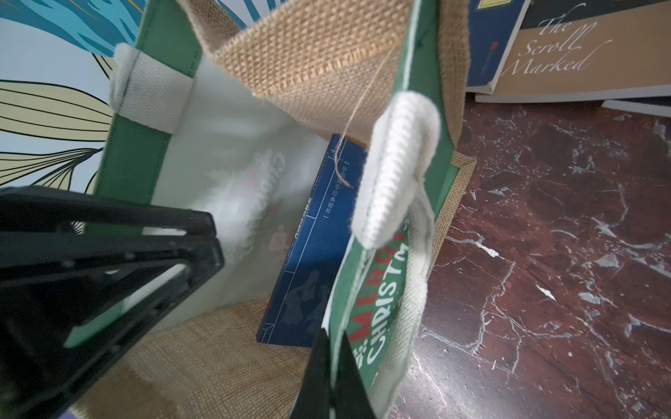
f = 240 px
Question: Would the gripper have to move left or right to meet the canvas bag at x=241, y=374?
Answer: Left

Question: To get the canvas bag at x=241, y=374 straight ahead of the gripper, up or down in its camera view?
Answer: Down

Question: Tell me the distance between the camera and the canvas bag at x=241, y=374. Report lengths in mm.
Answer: ~181 mm

